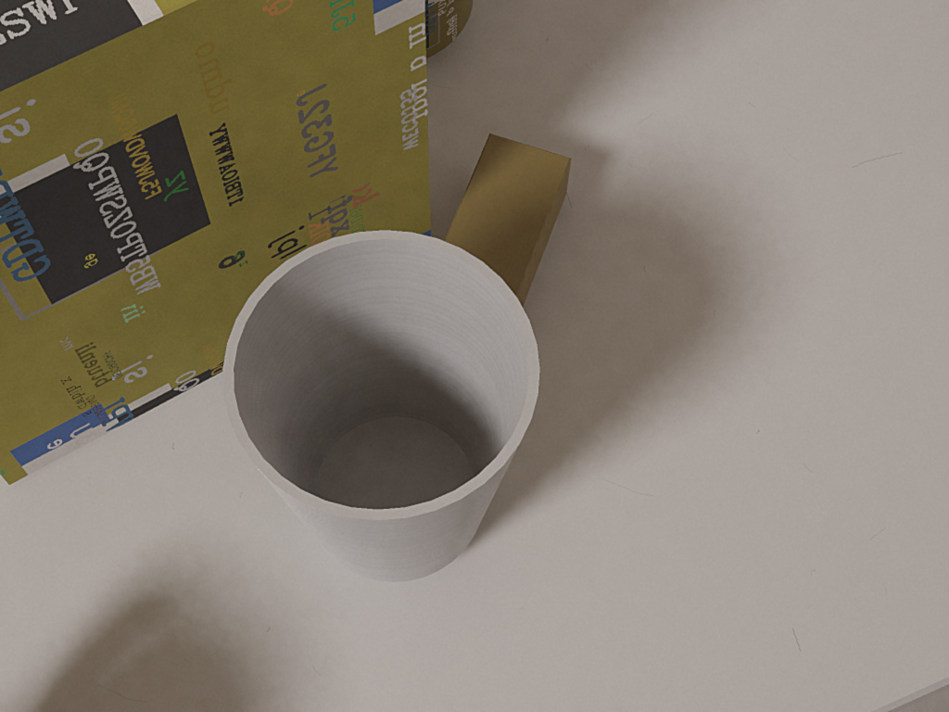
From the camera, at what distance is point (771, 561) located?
1.627ft

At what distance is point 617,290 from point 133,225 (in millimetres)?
197

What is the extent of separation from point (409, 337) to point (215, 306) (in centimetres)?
6.8

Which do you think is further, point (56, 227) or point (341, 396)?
point (341, 396)

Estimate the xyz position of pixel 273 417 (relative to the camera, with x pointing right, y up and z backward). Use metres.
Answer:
(-0.062, -0.019, -0.446)

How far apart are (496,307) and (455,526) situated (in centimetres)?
6.6

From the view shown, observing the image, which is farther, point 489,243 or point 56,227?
point 489,243

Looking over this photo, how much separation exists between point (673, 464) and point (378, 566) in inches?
4.58

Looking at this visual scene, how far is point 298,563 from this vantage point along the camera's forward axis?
493 mm

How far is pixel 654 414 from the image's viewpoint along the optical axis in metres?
0.518

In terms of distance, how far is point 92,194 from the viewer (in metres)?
0.391

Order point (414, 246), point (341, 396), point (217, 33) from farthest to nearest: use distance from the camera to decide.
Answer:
point (341, 396) > point (414, 246) > point (217, 33)

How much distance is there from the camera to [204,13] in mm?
355

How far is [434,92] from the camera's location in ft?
1.885

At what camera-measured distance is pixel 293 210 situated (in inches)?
17.97

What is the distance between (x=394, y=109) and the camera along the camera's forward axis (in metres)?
0.440

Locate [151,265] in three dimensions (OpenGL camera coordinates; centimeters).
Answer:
(-9.9, 2.8, -43.7)

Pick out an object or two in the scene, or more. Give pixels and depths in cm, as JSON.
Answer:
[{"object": "cup", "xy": [383, 395], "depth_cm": 49.8}]
